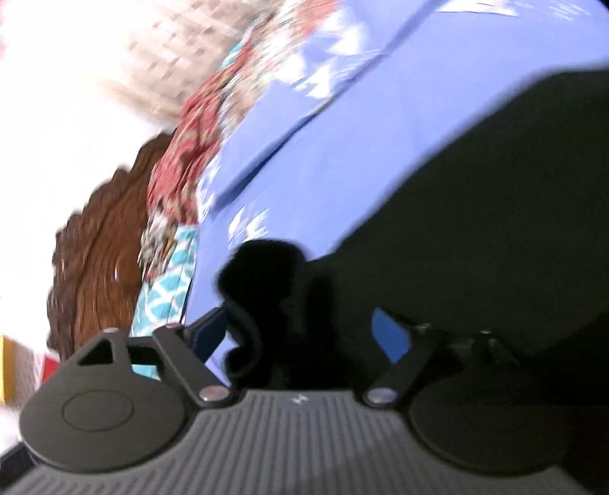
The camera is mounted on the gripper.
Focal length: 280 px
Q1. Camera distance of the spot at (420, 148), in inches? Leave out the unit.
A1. 8.5

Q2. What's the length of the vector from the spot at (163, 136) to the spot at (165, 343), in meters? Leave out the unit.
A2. 1.635

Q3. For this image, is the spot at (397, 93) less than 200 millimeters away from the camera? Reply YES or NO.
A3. NO

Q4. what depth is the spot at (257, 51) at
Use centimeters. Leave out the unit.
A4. 63.2

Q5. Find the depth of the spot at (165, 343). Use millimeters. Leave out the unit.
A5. 75

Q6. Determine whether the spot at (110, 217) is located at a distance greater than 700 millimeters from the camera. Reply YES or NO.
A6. YES

